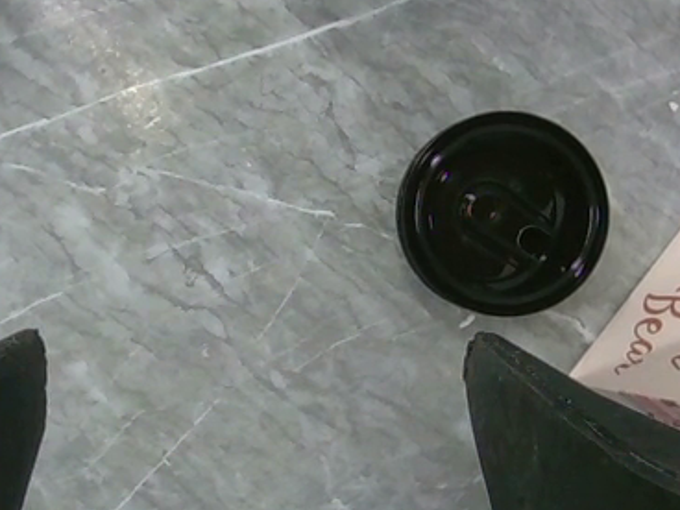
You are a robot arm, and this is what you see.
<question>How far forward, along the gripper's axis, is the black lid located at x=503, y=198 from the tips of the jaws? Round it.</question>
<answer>around 0.15m</answer>
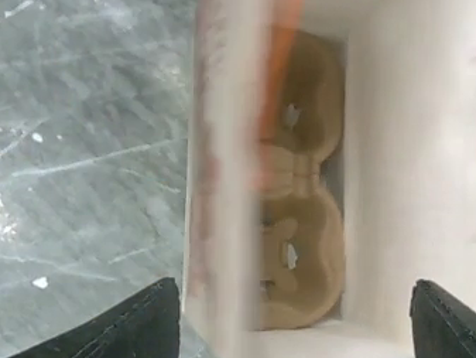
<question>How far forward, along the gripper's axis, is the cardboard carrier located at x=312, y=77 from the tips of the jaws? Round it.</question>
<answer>around 0.27m</answer>
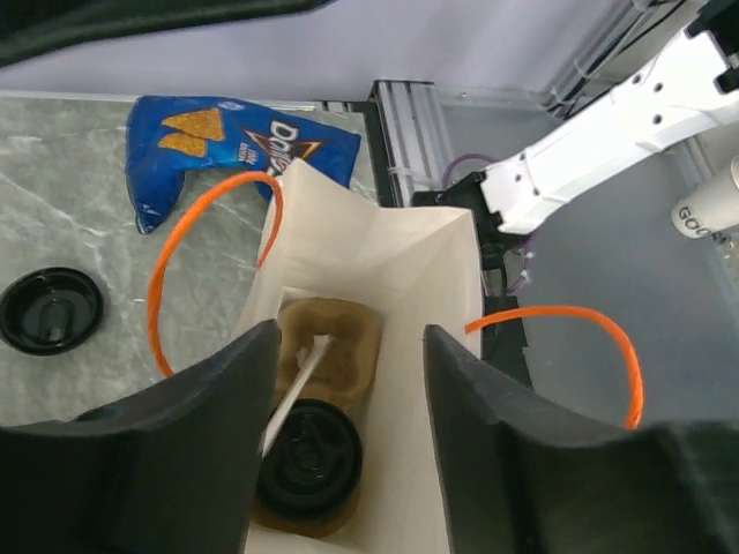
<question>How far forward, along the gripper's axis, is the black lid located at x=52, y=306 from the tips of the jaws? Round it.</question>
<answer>around 0.18m</answer>
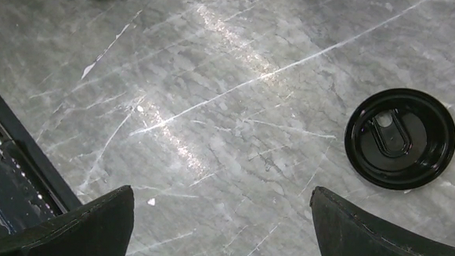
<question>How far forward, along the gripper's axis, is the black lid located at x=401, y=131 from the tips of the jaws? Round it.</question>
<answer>around 0.12m</answer>
